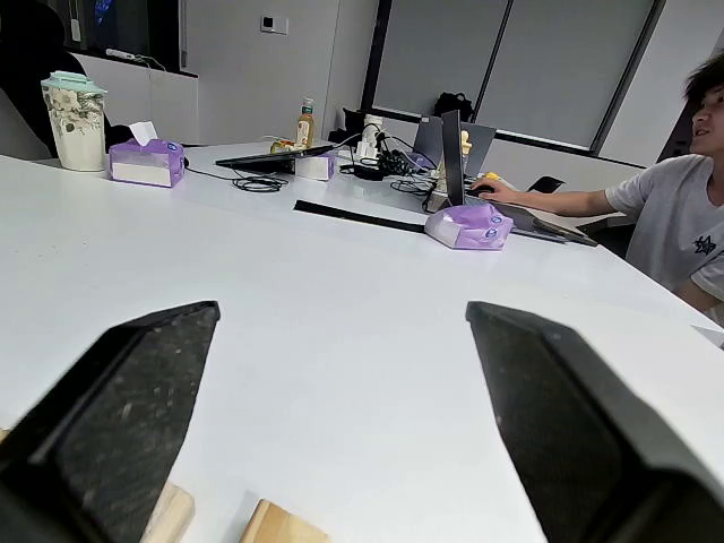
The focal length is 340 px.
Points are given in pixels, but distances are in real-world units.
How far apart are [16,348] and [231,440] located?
15.5 centimetres

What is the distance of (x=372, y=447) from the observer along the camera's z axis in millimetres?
202

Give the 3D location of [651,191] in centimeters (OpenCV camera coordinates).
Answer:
(80.0, -26.7, 93.3)

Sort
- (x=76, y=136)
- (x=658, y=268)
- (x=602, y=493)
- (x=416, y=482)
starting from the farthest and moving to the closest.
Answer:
(x=658, y=268), (x=76, y=136), (x=416, y=482), (x=602, y=493)

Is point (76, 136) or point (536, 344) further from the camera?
point (76, 136)

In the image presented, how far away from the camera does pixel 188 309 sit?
0.283ft

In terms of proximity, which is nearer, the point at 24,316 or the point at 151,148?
the point at 24,316

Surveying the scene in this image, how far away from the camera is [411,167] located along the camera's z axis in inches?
44.75

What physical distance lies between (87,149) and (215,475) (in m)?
0.639

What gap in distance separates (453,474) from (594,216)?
110.3cm

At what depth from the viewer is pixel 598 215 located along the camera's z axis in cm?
101.2

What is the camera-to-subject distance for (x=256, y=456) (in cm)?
18.3

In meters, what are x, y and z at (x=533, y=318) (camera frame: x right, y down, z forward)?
(0.039, 0.006, 0.076)

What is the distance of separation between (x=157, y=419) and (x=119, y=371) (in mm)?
15

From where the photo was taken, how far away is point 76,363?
2.43 inches

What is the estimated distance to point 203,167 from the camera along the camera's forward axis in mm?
763

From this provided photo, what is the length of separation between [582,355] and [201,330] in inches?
3.39

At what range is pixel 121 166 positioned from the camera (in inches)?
21.97

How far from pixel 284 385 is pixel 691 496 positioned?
214 millimetres

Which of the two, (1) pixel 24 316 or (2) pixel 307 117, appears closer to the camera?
(1) pixel 24 316

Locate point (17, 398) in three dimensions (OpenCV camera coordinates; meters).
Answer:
(-0.186, 0.060, 0.185)

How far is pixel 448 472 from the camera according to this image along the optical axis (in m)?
0.197

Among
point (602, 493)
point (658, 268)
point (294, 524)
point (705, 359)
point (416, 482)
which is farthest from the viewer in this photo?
point (658, 268)
